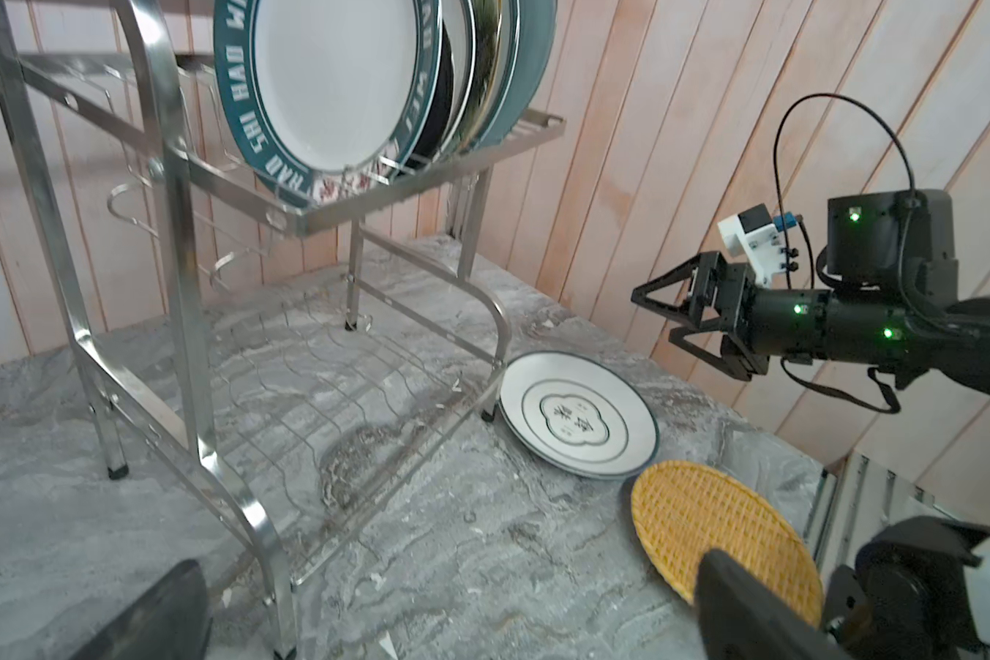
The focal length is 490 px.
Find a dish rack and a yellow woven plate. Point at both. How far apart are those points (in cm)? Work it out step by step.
Dish rack: at (388, 383), depth ≈ 61.5 cm
Yellow woven plate: at (696, 511), depth ≈ 51.8 cm
Offset across the image ≈ 35.4 cm
Depth offset = 61.5 - 51.8 = 9.7 cm
Straight-line distance = √(offset across the image² + depth offset²) = √(35.4² + 9.7²) = 36.7 cm
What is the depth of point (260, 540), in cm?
29.3
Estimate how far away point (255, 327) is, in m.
0.658
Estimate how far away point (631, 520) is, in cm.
51.0
